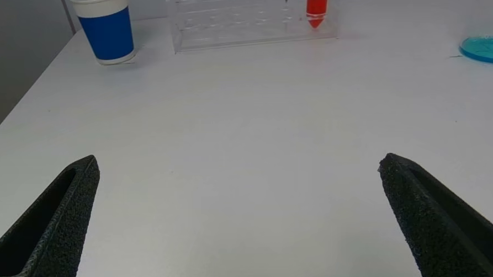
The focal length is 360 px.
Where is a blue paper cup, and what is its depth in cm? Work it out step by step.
Location: (99, 2)
Endpoints: (83, 27), (129, 21)
Size in the image = √((129 - 83)² + (27 - 21)²) = 46 px
Physical size ≈ 6.3 cm
Depth = focal length · physical size / size in the image = 360 · 6.3 / 46 = 49.3 cm
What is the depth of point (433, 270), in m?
0.09
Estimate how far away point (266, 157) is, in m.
0.32
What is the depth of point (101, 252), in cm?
26.5
